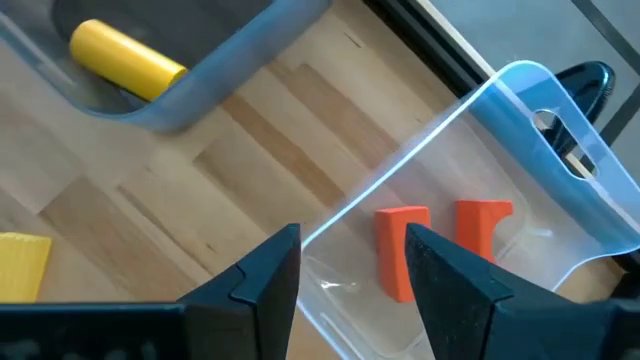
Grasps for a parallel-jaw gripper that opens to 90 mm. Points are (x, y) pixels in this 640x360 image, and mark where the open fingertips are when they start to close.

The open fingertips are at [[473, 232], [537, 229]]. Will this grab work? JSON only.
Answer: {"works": false, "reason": "finger_hits_object"}

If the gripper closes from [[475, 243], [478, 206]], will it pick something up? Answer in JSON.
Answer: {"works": false, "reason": "too_narrow"}

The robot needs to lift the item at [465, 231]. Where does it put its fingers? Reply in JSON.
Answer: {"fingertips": [[445, 223], [500, 225]]}

